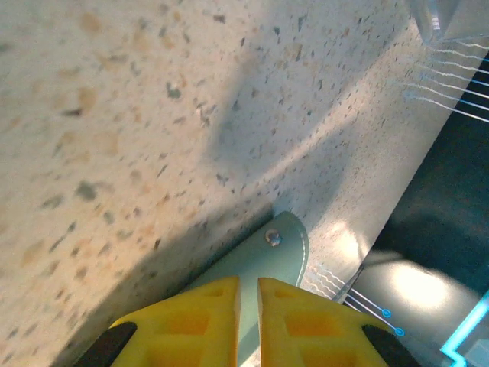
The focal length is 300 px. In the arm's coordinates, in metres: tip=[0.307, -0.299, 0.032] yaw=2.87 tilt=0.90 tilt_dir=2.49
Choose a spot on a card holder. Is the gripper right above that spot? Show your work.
Card holder: pixel (283, 252)
Going straight down, the gripper lands at: (202, 254)
Offset right in the image ≈ 0.026 m
Offset up in the image ≈ -0.014 m
Image right, in the arm's axes = (cos(yaw), sin(yaw)) = (cos(2.87), sin(2.87)) = (-0.963, 0.268)
Image up, in the arm's axes = (-sin(yaw), cos(yaw)) = (-0.268, -0.963)
Move = offset right * image right + offset up * image up = 0.026 * (-0.963, 0.268) + (-0.014) * (-0.268, -0.963) = (-0.021, 0.020) m
Target = tip + move = (0.307, -0.299) + (-0.021, 0.020) = (0.286, -0.279) m
Distance to move = sqrt((-0.021)^2 + 0.020^2) = 0.029 m
Lined up (within 0.02 m)? 0.029 >= 0.02, so no
